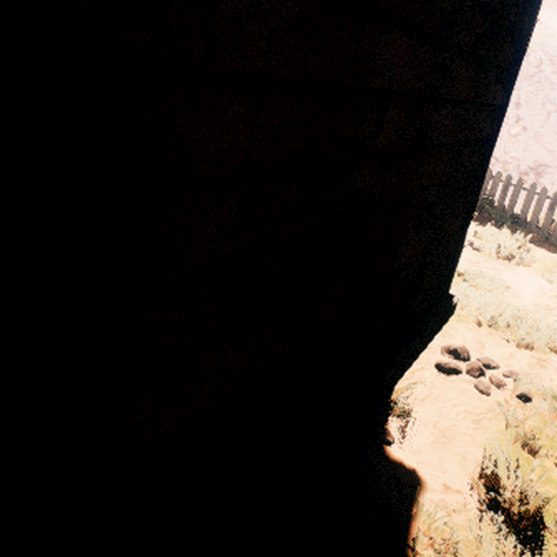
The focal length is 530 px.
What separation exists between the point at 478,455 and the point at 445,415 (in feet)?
1.47

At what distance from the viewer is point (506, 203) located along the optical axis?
10.9 m

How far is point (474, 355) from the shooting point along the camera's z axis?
211 inches

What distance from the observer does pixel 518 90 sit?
1309 centimetres

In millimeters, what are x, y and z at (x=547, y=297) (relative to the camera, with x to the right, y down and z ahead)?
(3895, 280, 7133)

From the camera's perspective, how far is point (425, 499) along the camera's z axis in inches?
141

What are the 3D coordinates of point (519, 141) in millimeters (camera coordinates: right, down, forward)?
(6080, -3365, 12012)

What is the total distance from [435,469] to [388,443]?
0.37 meters

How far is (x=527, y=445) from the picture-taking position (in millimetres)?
4156

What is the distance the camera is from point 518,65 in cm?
302

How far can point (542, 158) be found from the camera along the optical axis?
1171 centimetres

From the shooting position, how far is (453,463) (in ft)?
12.8

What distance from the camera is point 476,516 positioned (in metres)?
3.51

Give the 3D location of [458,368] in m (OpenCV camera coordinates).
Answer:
(1.75, 0.83, 4.95)
